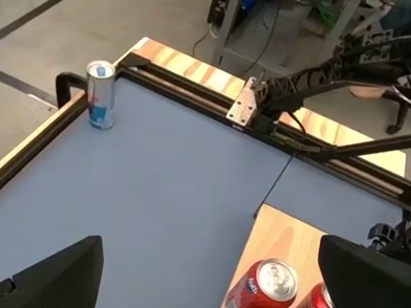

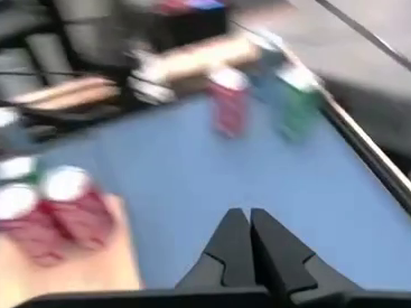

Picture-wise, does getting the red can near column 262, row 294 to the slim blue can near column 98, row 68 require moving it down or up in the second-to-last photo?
up
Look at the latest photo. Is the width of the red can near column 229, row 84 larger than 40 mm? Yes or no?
Yes
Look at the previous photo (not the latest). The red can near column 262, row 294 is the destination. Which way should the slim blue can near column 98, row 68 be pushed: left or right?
right
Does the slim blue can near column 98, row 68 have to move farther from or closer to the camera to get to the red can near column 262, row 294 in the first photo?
closer
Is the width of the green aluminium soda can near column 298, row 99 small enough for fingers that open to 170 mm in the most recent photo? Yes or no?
Yes
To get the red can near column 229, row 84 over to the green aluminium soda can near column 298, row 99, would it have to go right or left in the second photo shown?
right
